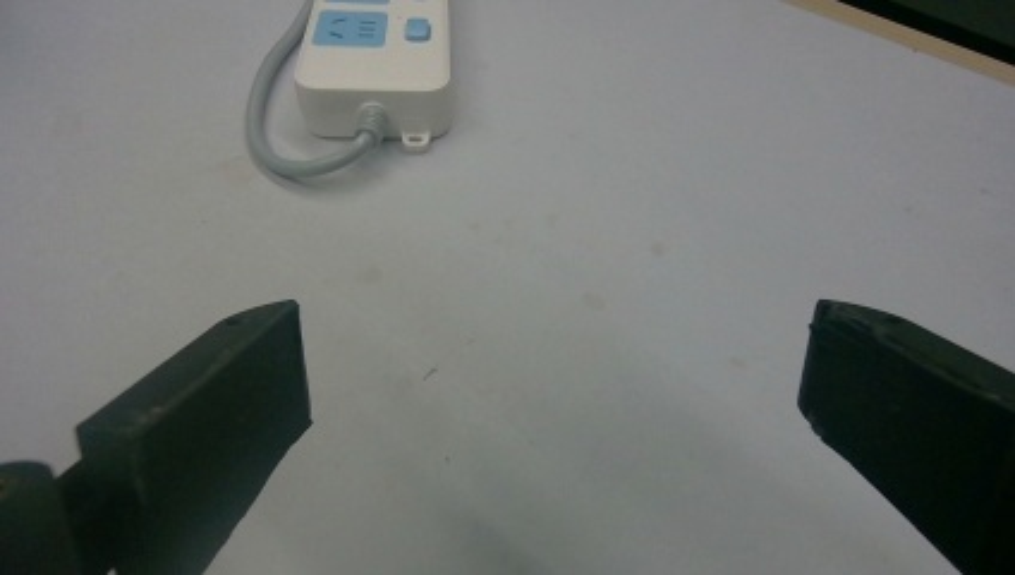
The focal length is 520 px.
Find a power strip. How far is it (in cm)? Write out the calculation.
Pixel: (374, 53)
Opposite edges: (295, 75), (448, 75)
Size in the image = 448 - 295 = 153 px
Physical size ≈ 6.8 cm
Distance = focal length * physical size / size in the image = 520 * 6.8 / 153 = 23.1 cm
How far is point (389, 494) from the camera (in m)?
0.16
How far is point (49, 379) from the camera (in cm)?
17.2
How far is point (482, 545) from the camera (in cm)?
15.3
